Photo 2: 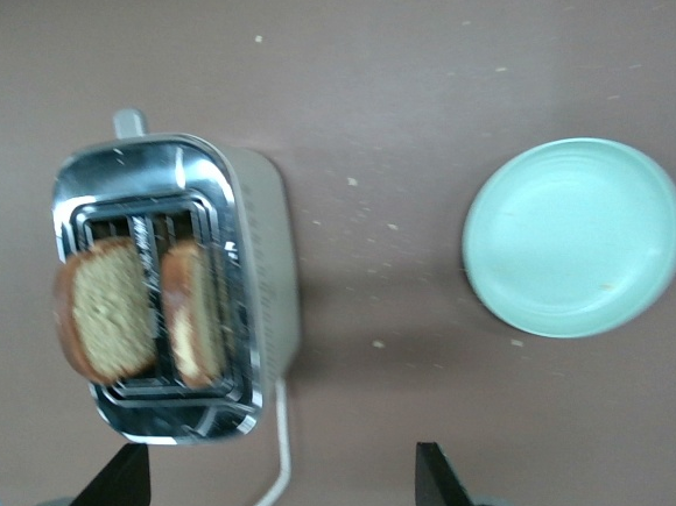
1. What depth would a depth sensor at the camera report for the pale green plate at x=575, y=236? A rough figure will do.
0.46 metres.
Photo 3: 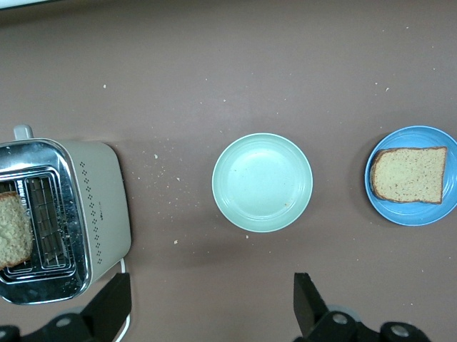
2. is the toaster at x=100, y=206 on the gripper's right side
No.
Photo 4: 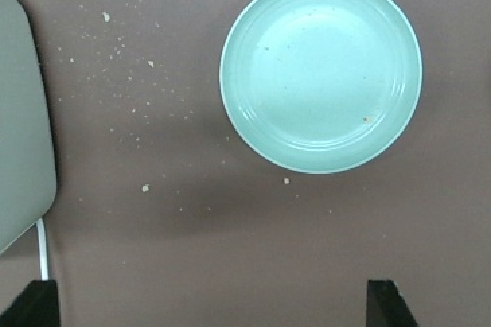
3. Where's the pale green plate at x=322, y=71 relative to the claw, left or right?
Right.
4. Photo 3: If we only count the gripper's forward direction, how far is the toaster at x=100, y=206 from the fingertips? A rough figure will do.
0.29 metres.
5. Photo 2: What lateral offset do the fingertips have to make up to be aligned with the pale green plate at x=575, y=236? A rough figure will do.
Right by 0.28 metres.
